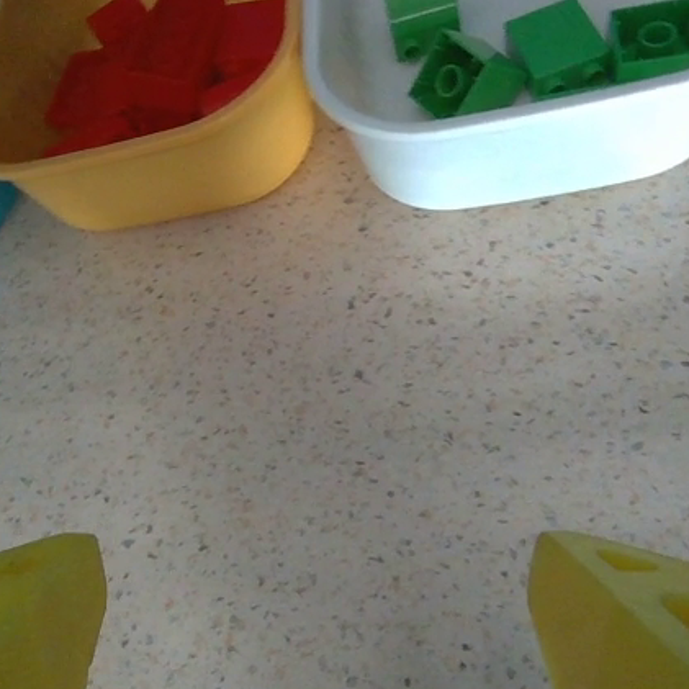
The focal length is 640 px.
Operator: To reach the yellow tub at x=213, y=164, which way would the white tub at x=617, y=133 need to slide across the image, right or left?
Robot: Left
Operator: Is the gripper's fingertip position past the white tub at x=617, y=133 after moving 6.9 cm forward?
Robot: No
